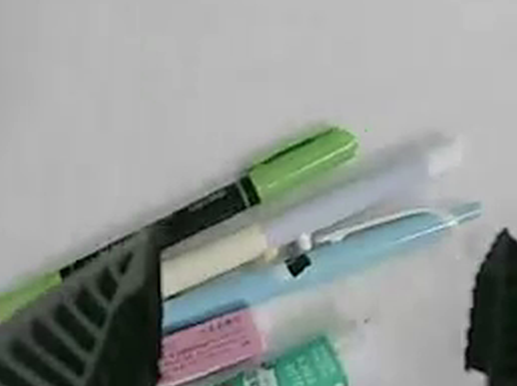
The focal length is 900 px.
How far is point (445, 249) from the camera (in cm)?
32.3
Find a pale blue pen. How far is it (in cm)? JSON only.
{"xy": [365, 245], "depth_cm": 31.9}
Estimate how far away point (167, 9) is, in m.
0.358
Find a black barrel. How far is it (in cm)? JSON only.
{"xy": [201, 213], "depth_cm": 31.8}
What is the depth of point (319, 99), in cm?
34.3
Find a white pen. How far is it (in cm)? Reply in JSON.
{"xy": [387, 181], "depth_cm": 32.5}
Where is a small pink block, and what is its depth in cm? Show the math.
Position in the image: (209, 351)
Edges: (196, 325), (213, 372)
Apparent span = sqrt((213 - 196)^2 + (372 - 325)^2) = 50 px
True span ≈ 1.6 cm
Depth = focal length * true span / apparent span = 900 * 1.6 / 50 = 28.8 cm
